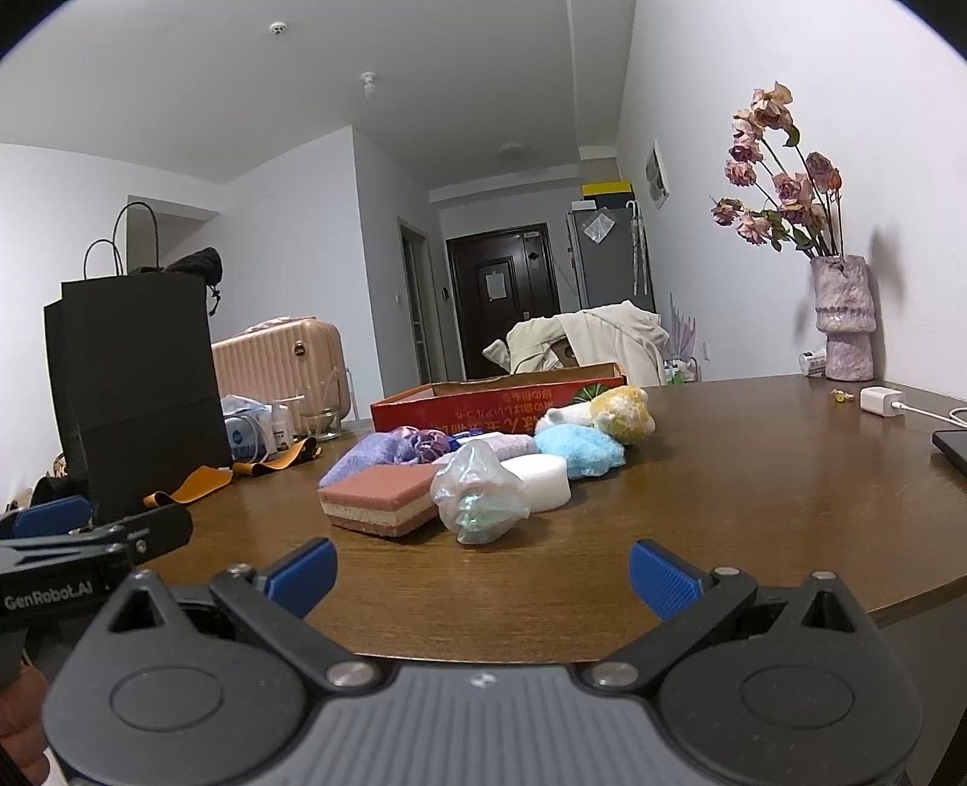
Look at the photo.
- Guess how far the blue plush toy at <589, 451> is from the lens. [inches] Leave out the unit.
= 15.1
- How far is the blue plush toy at <589, 451> from the pink layered sponge block at <384, 500>? [inches] Leave out the unit.
= 7.1
- Teleop here, how wide is the yellow plush at <619, 413> so I can set the jaws? [inches] Leave out the unit.
= 2.1
- What is the distance between the camera and the orange cardboard box at <508, 405>? [inches] Leave out the unit.
= 21.0
